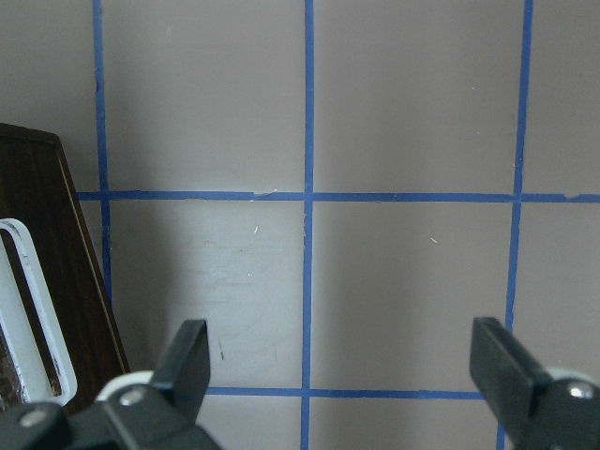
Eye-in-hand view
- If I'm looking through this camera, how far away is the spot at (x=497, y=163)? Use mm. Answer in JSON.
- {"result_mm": 491}
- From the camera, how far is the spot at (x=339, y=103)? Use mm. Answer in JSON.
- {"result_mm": 488}
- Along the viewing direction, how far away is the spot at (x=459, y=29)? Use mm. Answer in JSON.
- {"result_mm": 476}
